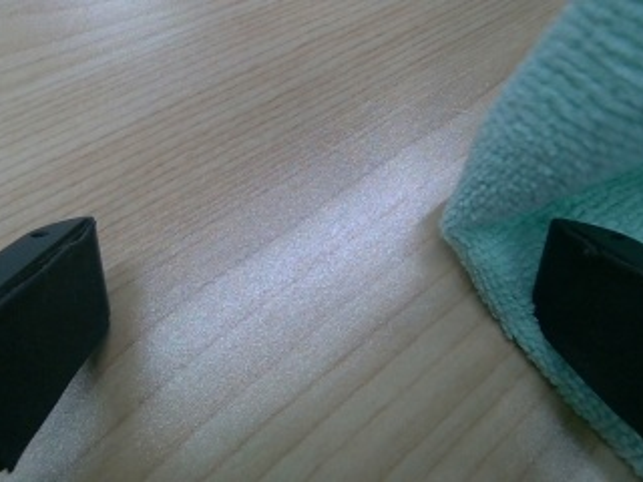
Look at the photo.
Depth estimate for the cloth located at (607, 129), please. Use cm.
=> 7.2cm or so.
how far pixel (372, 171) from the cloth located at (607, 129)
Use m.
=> Estimated: 0.052m.
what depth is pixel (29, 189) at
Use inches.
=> Somewhere near 4.0in.
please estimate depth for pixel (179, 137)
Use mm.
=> Approximately 112mm.
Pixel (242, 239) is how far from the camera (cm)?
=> About 10.2cm.
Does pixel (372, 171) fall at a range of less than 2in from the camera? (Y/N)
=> N
